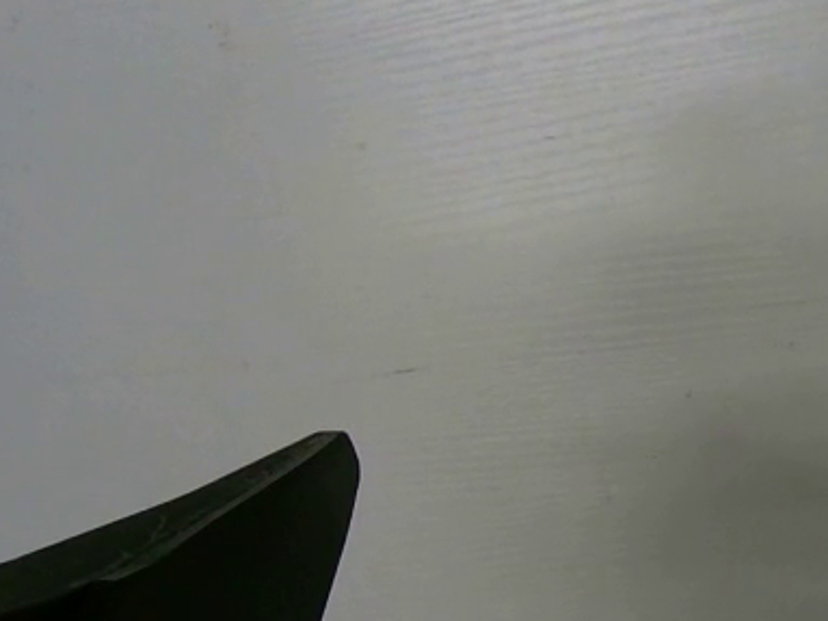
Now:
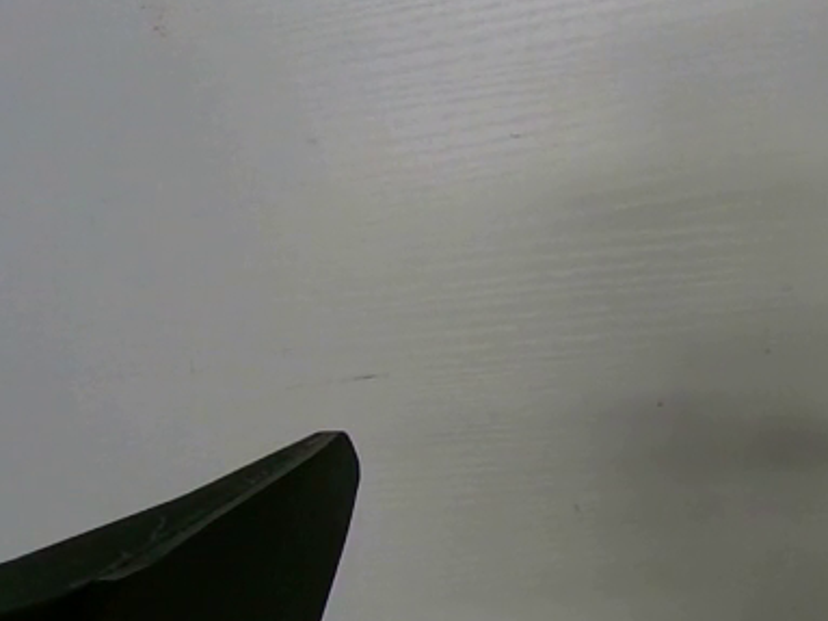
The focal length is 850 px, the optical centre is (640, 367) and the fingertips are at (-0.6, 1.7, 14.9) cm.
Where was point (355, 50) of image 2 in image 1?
[401, 61]
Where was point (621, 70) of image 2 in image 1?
[650, 75]
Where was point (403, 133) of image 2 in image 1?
[443, 138]
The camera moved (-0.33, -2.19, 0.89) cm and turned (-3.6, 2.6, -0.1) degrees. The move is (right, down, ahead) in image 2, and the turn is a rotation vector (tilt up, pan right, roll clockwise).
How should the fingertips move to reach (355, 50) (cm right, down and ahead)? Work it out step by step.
Same point in image 1: (401, 61)
Lens distortion: small
Corrected for the turn = (401, 61) rotated by (3.6, -2.6, 0.1) degrees = (353, -6)
Disparity in y = -6 - 50 = -56 px
Pixels from centre = -6 - 367 = -373 px
Depth = (focal length * move down - pixels from centre * move ahead) / disparity = (850 * (-2.19) - (-373) * 0.89) / (-56) = (-1861.5 - (-331.97)) / (-56) = -1529.53 / (-56) = 27.3 cm
Right of the camera = (x - centre x) * depth / focal length = (355 - 640) * 27.3 / 850 = -9.2 cm
Down from the camera = (y - centre y) * depth / focal length = (50 - 367) * 27.3 / 850 = -10.2 cm
From the fingertips = (right, down, depth) - fingertips = (-9.2, -10.2, 27.3) - (-0.6, 1.7, 14.9) = (-8.6, -11.9, 12.4) cm
If I closed now, would that point be between the fingertips? no
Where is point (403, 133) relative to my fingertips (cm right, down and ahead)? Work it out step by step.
Same point in image 1: (443, 138)
Lens distortion: small
Corrected for the turn = (443, 138) rotated by (3.6, -2.6, 0.1) degrees = (398, 76)
Disparity in y = 76 - 133 = -57 px
Pixels from centre = 76 - 367 = -291 px
Depth = (focal length * move down - pixels from centre * move ahead) / disparity = (850 * (-2.19) - (-291) * 0.89) / (-57) = (-1861.5 - (-258.99)) / (-57) = -1602.51 / (-57) = 28.1 cm
Right of the camera = (x - centre x) * depth / focal length = (403 - 640) * 28.1 / 850 = -7.8 cm
Down from the camera = (y - centre y) * depth / focal length = (133 - 367) * 28.1 / 850 = -7.7 cm
From the fingertips = (right, down, depth) - fingertips = (-7.8, -7.7, 28.1) - (-0.6, 1.7, 14.9) = (-7.2, -9.4, 13.2) cm
If I closed now, would that point be between the fingertips? no
